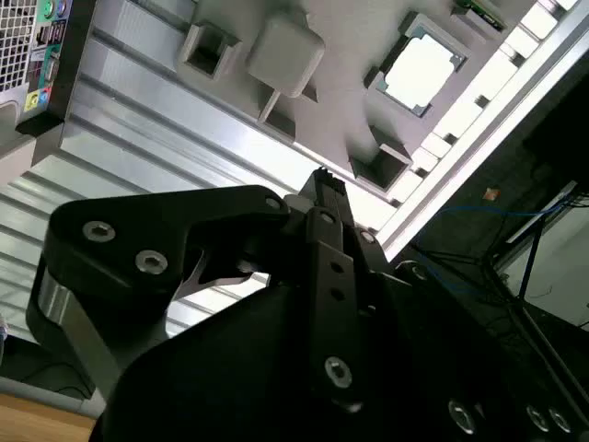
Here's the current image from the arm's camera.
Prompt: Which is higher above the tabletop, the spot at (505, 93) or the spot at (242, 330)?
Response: the spot at (242, 330)

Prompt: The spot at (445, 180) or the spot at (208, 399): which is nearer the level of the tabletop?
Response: the spot at (445, 180)

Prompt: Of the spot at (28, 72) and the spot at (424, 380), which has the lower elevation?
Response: the spot at (28, 72)

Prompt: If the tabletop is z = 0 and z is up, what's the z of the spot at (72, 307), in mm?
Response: about 266mm

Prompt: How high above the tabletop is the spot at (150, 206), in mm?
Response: about 242mm

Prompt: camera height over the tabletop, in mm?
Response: about 321mm

